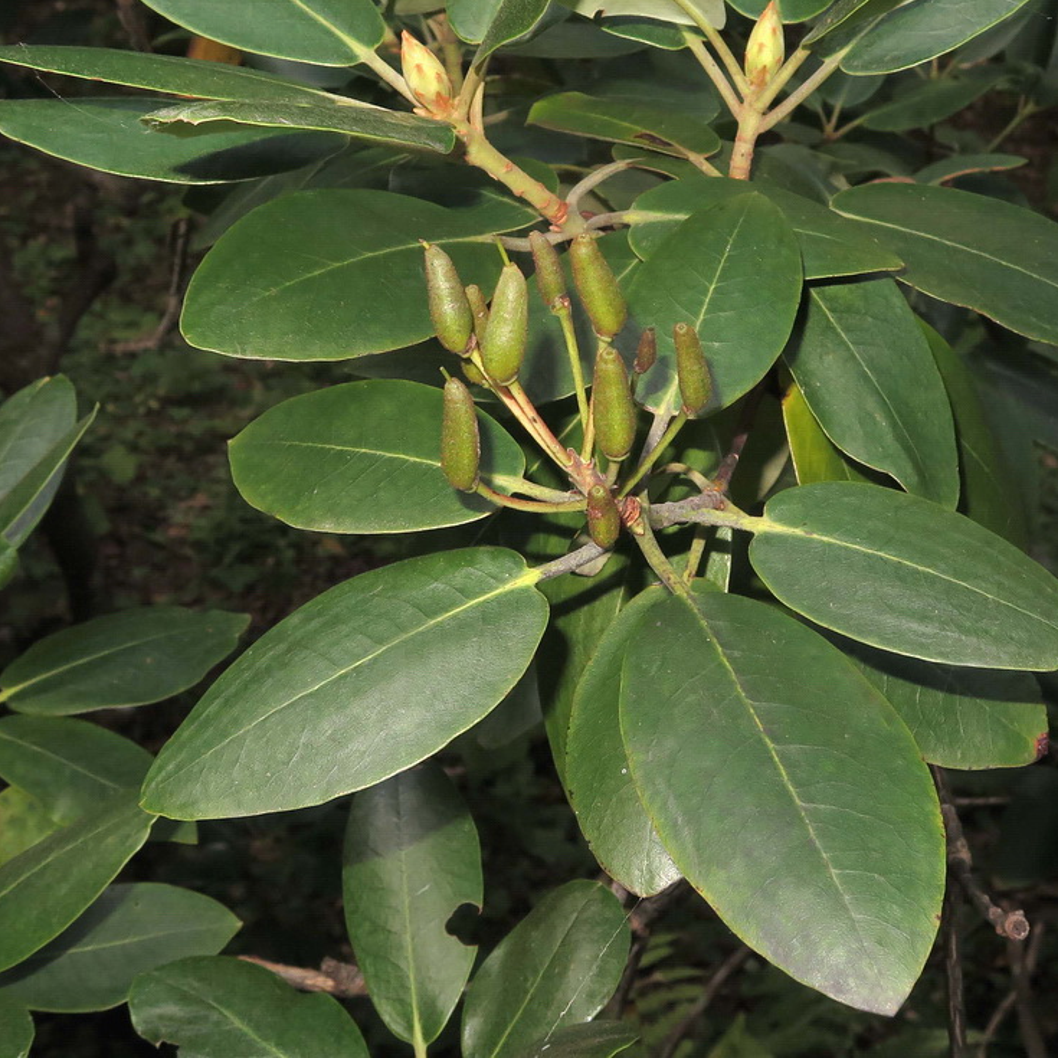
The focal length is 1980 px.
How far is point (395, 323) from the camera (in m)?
0.452
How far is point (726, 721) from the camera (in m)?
0.404
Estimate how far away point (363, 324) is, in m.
0.449
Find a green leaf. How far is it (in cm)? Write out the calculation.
Position in the image: (786, 792)
Opposite edges: (665, 598), (907, 995)
Span in pixels = √((907 - 665)² + (995 - 598)²) = 465 px
Actual span ≈ 9.2 cm
Distance = focal length × actual span / span in pixels = 1980 × 9.2 / 465 = 39.2 cm
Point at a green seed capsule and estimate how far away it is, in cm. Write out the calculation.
Position in the image: (507, 327)
Opposite edges: (500, 383), (514, 265)
Span in pixels = √((514 - 500)² + (383 - 265)²) = 119 px
Actual span ≈ 2.4 cm
Distance = focal length × actual span / span in pixels = 1980 × 2.4 / 119 = 39.9 cm
